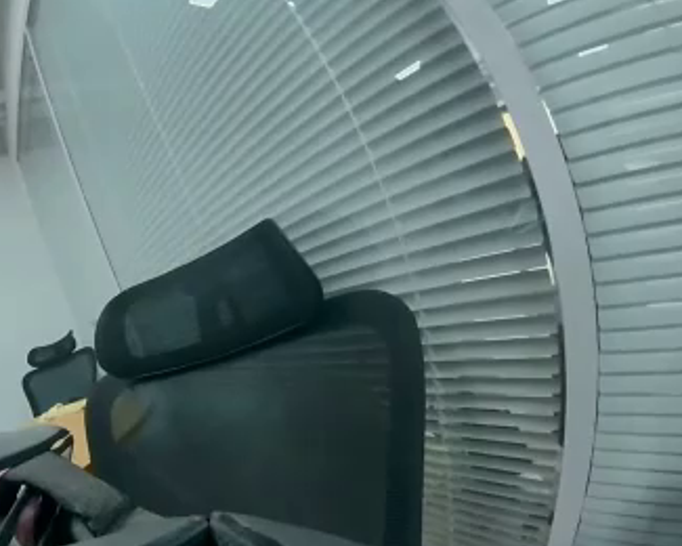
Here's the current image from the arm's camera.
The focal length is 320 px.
[request] Report the depth value at the chair at pixel (261, 393). Answer in centimeters.
[reply] Approximately 36.7 cm.
[request] Is the point at (145, 408) more than 20 cm from where the picture was taken?
[reply] Yes.
[request] For the point at (122, 204) and the point at (374, 162), how much farther from the camera is the first in centimeters?
[reply] Approximately 35.1 cm.
[request] Let me know the depth of the point at (380, 200). Answer in centimeters.
[reply] Approximately 41.9 cm.
[request] distance from camera to the point at (82, 379) in centimeters?
[reply] Approximately 121.7 cm.
[request] What's the depth to the point at (374, 244) in centimeters?
[reply] Approximately 43.7 cm.
[request] Please report the distance between the lens and the point at (210, 255). Answer in centimeters.
[reply] Approximately 46.1 cm.
